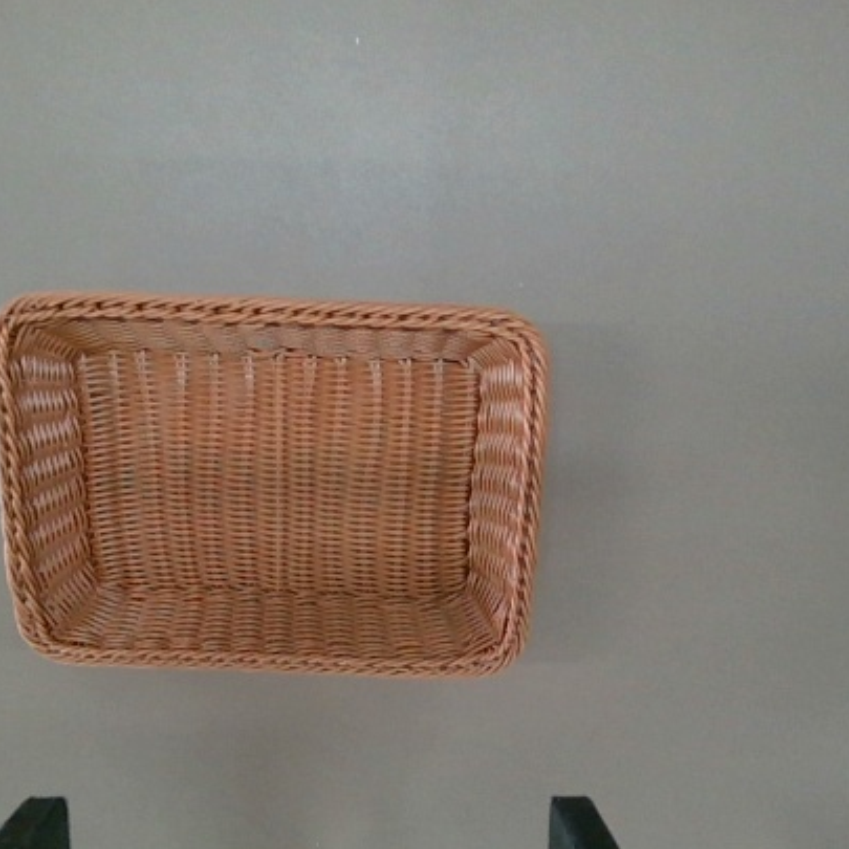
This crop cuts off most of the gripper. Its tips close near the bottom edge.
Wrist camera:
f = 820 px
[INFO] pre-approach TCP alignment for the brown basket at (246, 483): left: 3 inches and up: 2 inches
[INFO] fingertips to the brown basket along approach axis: 16 inches
